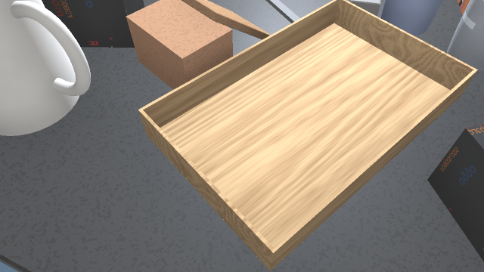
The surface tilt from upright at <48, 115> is 0 degrees.
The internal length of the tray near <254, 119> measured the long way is 0.22 meters.
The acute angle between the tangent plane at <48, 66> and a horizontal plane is 90 degrees.
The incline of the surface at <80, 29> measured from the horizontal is 90 degrees.
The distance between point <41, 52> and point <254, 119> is 0.16 meters.
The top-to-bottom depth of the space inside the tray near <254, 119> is 0.03 meters.
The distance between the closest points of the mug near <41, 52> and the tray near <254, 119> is 0.04 meters.
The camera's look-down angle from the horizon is 52 degrees.
